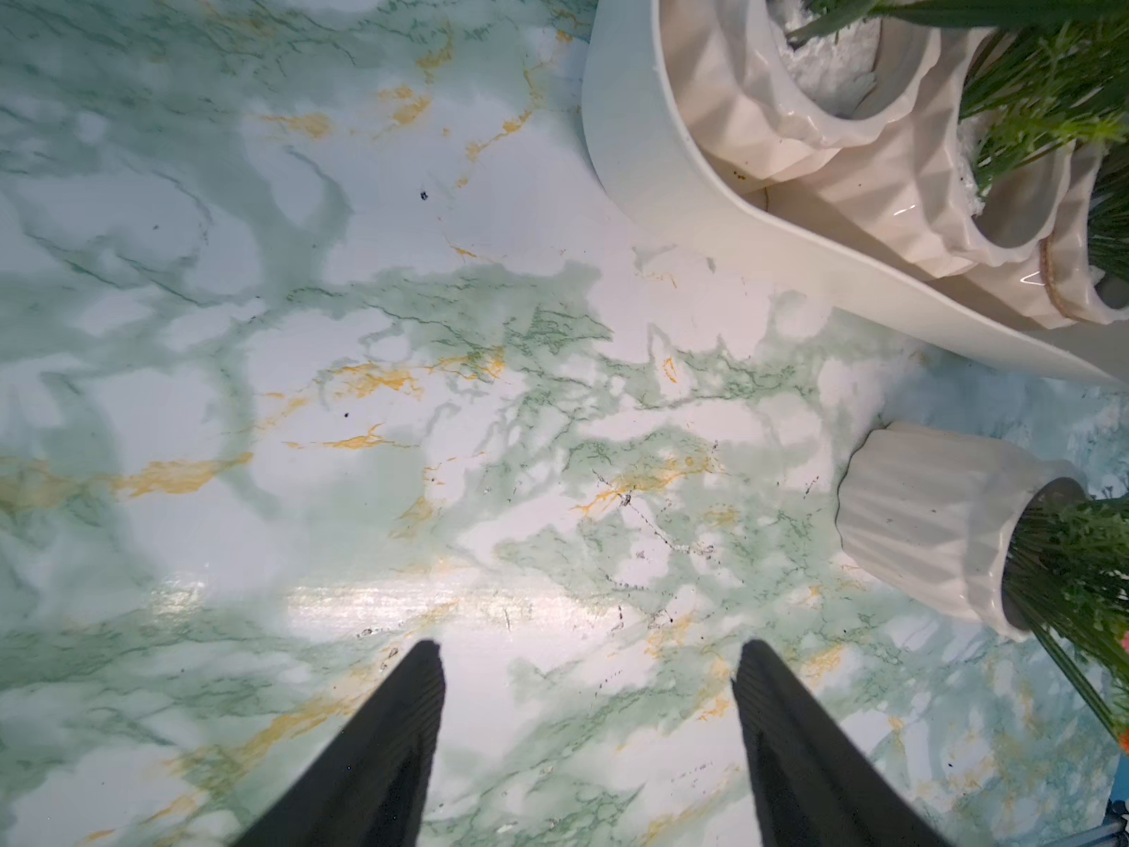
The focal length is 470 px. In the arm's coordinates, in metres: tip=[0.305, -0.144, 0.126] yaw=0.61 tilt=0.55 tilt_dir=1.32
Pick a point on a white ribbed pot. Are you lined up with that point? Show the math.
White ribbed pot: at (890, 183)
Going straight down, the gripper lands at: (467, 495)
Offset right in the picture ≈ 0.146 m
Offset up in the picture ≈ 0.114 m
Picture right, in the arm's axes = (cos(yaw), sin(yaw)) = (cos(0.61), sin(0.61)) = (0.820, 0.573)
Picture up, in the arm's axes = (-sin(yaw), cos(yaw)) = (-0.573, 0.820)
Move = offset right × picture right + offset up × picture up = 0.146 × (0.820, 0.573) + 0.114 × (-0.573, 0.820) = (0.054, 0.177) m
New position = tip + move = (0.305, -0.144) + (0.054, 0.177) = (0.359, 0.033) m
Distance to move = √(0.054² + 0.177²) = 0.185 m
Lined up (within 0.02 m)? 0.185 ≥ 0.02, so no
